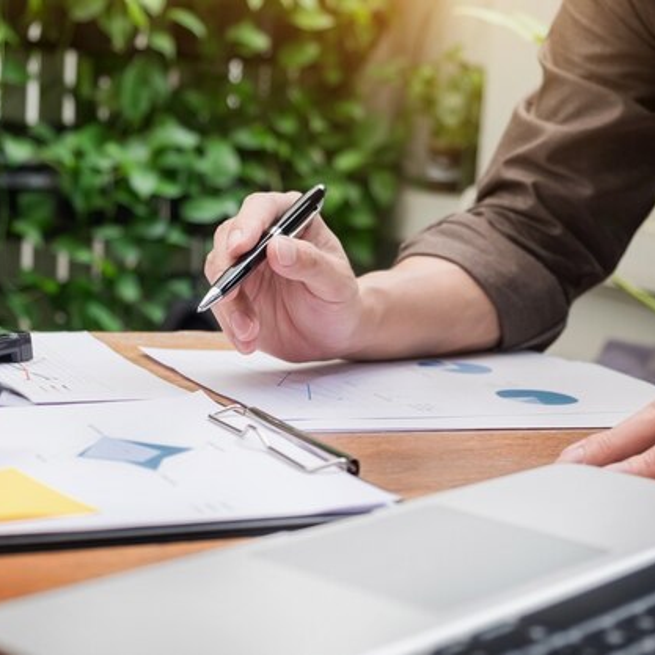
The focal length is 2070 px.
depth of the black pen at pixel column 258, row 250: 113 centimetres
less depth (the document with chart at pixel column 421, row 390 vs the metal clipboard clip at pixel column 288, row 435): the metal clipboard clip
